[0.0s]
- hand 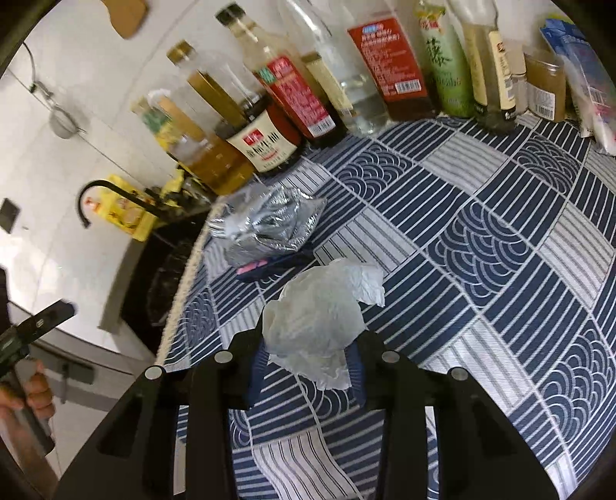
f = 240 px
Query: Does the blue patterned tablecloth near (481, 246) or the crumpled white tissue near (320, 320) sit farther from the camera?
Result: The blue patterned tablecloth is the more distant one.
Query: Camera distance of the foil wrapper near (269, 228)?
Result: It's 194 millimetres away.
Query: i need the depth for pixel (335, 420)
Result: Pixel (335, 420) sits about 149 millimetres away.
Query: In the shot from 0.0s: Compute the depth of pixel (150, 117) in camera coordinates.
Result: 323 millimetres.
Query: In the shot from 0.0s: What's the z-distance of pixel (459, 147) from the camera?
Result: 193 millimetres, roughly.
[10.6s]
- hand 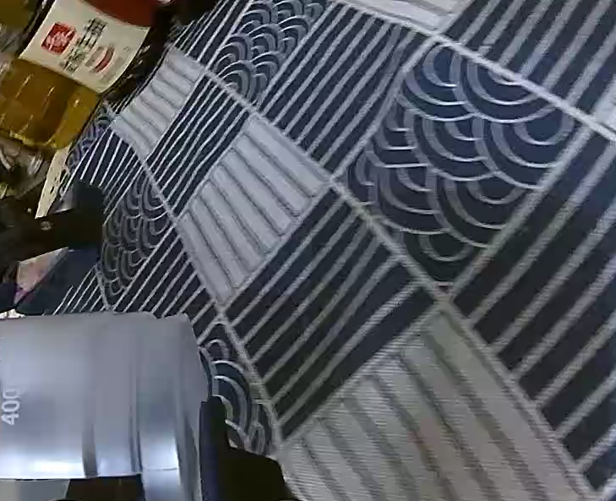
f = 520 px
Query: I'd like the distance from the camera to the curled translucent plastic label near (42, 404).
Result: The depth is 90 millimetres.
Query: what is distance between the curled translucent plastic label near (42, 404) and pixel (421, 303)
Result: That's roughly 113 millimetres.
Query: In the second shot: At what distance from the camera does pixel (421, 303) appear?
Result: It's 160 millimetres away.
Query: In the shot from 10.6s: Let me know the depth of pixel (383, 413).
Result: Approximately 155 millimetres.
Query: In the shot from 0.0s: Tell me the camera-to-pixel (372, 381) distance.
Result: Somewhere near 67 millimetres.
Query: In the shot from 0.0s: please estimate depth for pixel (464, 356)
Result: It's roughly 123 millimetres from the lens.
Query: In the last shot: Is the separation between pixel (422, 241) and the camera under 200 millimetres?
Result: Yes.
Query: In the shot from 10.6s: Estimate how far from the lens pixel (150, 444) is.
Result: Roughly 91 millimetres.
